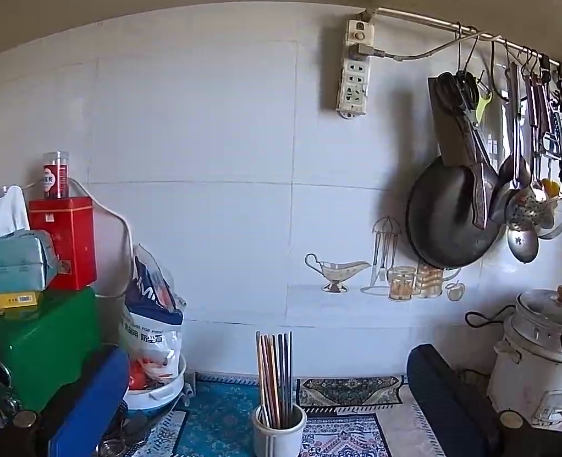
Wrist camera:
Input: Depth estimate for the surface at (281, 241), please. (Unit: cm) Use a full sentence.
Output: Measured from the camera, the surface at (281, 241) is 67.3 cm away.
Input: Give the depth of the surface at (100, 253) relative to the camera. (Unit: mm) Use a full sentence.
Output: The surface at (100, 253) appears at a camera distance of 676 mm.
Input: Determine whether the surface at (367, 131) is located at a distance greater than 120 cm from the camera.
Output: No.
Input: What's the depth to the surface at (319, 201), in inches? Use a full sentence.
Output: The distance from the camera to the surface at (319, 201) is 26.0 in.
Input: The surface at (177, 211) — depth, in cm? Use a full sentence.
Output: Along the camera's viewing axis, the surface at (177, 211) is 66.5 cm out.
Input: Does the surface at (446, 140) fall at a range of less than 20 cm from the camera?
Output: No.
